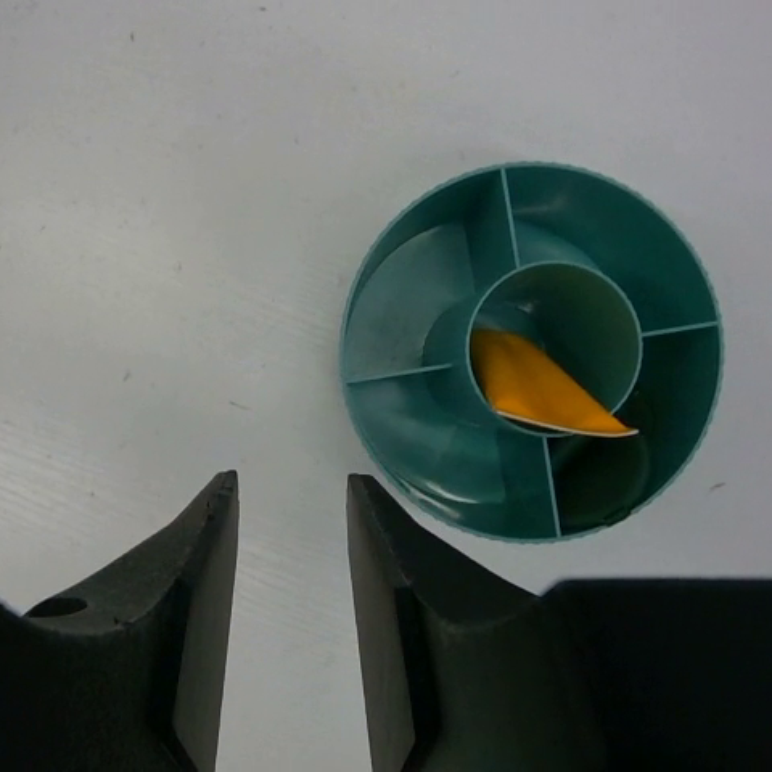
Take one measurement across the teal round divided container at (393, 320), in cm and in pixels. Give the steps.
Physical size ≈ 16.3 cm
Edges: (341, 339), (721, 366)
Size in the image = sqrt((721 - 341)^2 + (366 - 339)^2) = 381 px
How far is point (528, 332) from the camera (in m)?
0.304
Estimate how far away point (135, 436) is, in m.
0.342
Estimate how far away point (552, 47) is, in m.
0.335
